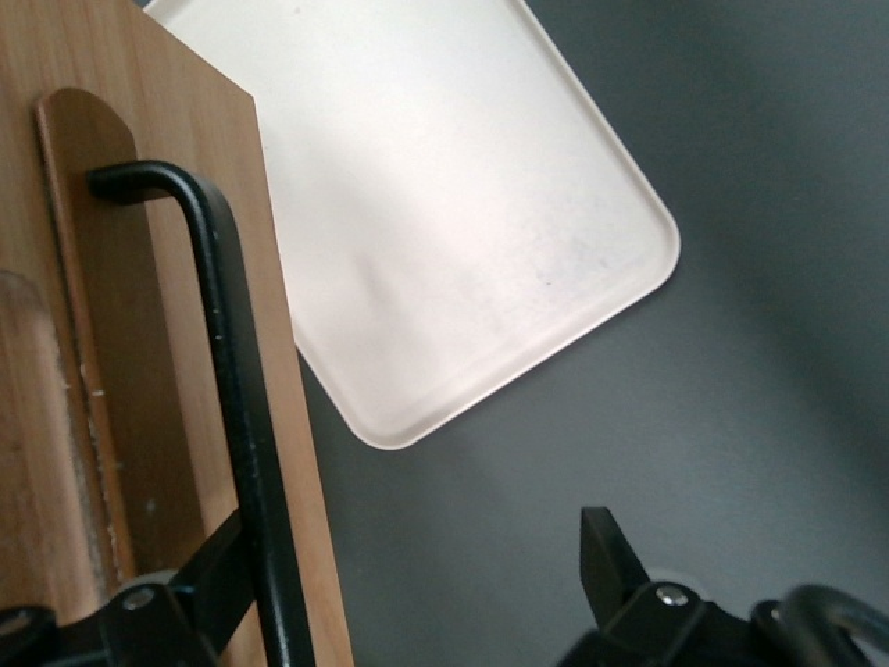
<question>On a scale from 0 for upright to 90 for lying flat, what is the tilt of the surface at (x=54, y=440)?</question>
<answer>37°</answer>
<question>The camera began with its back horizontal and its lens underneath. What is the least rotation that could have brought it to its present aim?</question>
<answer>10°</answer>
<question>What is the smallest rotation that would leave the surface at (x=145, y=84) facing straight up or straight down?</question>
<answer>89°</answer>
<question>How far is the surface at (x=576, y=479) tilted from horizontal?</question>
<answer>0°</answer>
